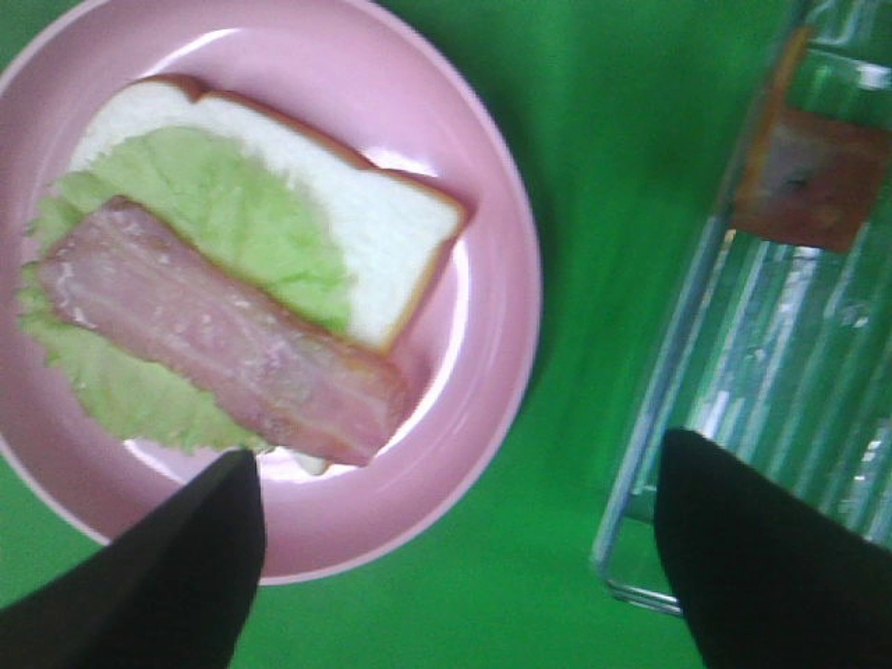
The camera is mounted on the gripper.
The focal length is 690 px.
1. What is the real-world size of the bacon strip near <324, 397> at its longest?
13.0 centimetres.
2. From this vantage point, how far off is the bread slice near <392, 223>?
23.0 centimetres.
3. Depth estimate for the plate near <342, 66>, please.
23.8 centimetres.
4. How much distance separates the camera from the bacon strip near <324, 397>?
23.9 centimetres.
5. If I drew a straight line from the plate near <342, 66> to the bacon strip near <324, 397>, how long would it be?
11.3 centimetres.
